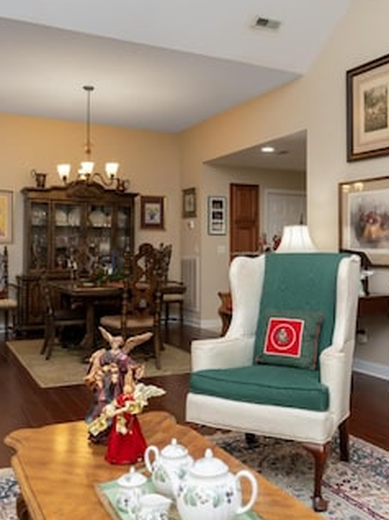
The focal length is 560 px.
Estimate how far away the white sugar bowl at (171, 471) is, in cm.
140.8
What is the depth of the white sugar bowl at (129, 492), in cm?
136.7
